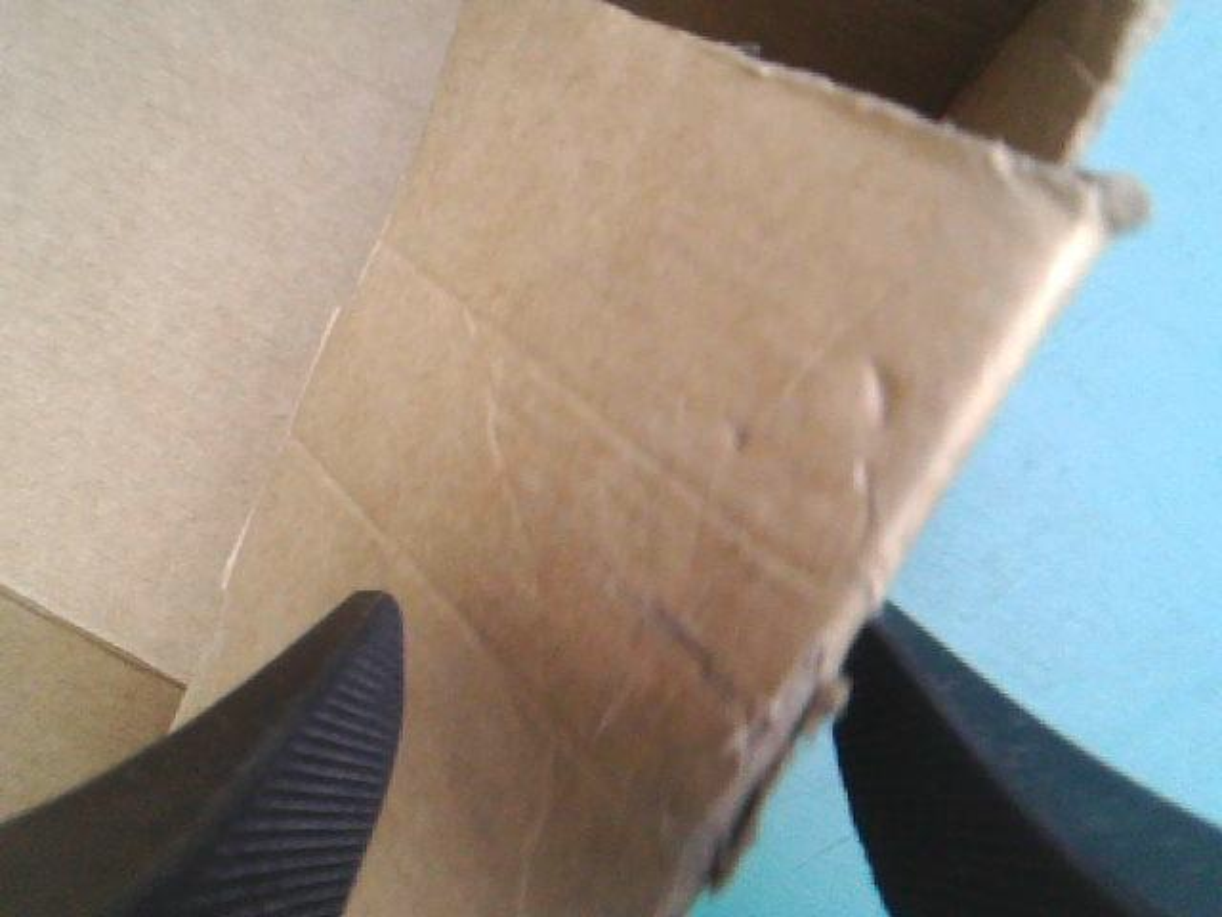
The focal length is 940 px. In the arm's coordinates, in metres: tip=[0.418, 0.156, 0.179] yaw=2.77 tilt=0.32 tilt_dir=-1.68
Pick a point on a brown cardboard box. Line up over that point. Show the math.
Brown cardboard box: pixel (669, 383)
Going straight down, the gripper lands at: (619, 662)
Error right in the picture ~ 0.005 m
Error up in the picture ~ 0.036 m
Picture right, in the arm's axes = (cos(yaw), sin(yaw)) = (cos(2.77), sin(2.77)) = (-0.932, 0.363)
Picture up, in the arm's axes = (-sin(yaw), cos(yaw)) = (-0.363, -0.932)
Move = error right * picture right + error up * picture up = 0.005 * (-0.932, 0.363) + 0.036 * (-0.363, -0.932) = (-0.018, -0.032) m
New position = tip + move = (0.418, 0.156) + (-0.018, -0.032) = (0.400, 0.124) m
Distance to move = sqrt((-0.018)**2 + (-0.032)**2) = 0.037 m
Lined up before moving (within 0.02 m)? 0.037 >= 0.02, so no
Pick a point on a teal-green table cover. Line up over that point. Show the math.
Teal-green table cover: pixel (1127, 480)
Going straight down, the gripper lands at: (619, 662)
Error right in the picture ~ 0.104 m
Error up in the picture ~ 0.015 m
Picture right, in the arm's axes = (cos(yaw), sin(yaw)) = (cos(2.77), sin(2.77)) = (-0.932, 0.363)
Picture up, in the arm's axes = (-sin(yaw), cos(yaw)) = (-0.363, -0.932)
Move = error right * picture right + error up * picture up = 0.104 * (-0.932, 0.363) + 0.015 * (-0.363, -0.932) = (-0.102, 0.024) m
New position = tip + move = (0.418, 0.156) + (-0.102, 0.024) = (0.316, 0.180) m
Distance to move = sqrt((-0.102)**2 + 0.024**2) = 0.105 m
Lined up before moving (within 0.02 m)? 0.105 >= 0.02, so no
